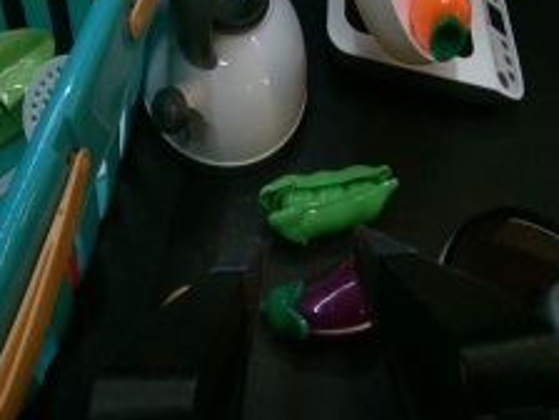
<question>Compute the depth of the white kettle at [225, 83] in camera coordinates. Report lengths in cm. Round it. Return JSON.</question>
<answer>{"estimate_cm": 25}</answer>
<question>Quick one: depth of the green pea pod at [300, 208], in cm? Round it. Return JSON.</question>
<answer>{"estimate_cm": 25}</answer>
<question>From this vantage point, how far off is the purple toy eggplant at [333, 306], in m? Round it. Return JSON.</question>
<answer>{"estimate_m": 0.22}</answer>
